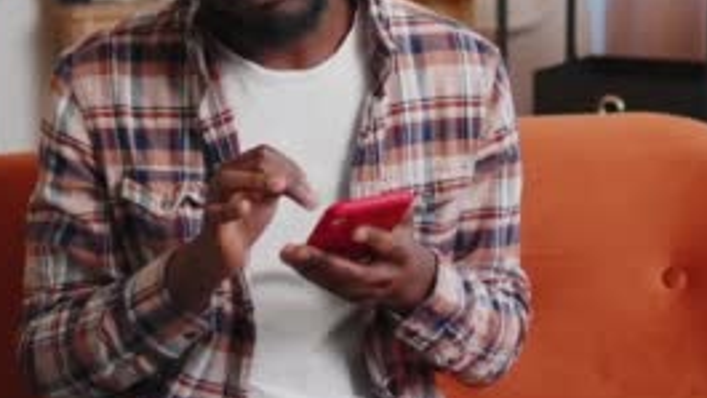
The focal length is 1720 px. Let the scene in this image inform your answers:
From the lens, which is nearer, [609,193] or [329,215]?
[329,215]

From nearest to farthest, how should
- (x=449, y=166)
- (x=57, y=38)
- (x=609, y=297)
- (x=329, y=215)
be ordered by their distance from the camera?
(x=329, y=215) < (x=449, y=166) < (x=609, y=297) < (x=57, y=38)

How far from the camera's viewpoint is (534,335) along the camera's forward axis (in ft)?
6.76

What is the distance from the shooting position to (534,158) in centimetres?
208

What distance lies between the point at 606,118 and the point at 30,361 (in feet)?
2.99

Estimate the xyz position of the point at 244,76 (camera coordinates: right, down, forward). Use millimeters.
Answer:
(-103, -115, 1611)

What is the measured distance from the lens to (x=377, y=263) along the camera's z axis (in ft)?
4.79

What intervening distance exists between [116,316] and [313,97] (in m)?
0.29

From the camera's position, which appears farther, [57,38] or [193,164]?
[57,38]

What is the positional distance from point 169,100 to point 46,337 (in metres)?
0.25

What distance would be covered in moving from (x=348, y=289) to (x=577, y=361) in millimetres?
682

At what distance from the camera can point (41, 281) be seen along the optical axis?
155cm

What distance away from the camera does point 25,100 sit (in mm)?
4289

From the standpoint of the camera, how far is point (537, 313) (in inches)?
81.3

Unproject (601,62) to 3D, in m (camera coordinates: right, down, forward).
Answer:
(0.61, -0.33, 4.22)

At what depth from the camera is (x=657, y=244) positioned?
6.98ft

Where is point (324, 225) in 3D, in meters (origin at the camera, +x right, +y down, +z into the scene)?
(-0.02, 0.02, 1.41)

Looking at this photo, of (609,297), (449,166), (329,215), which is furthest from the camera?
(609,297)

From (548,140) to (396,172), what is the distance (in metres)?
0.52

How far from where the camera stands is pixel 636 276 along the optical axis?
211 cm

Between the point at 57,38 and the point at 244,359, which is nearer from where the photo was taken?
the point at 244,359

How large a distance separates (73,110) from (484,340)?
17.1 inches

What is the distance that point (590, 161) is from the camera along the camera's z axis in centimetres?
211
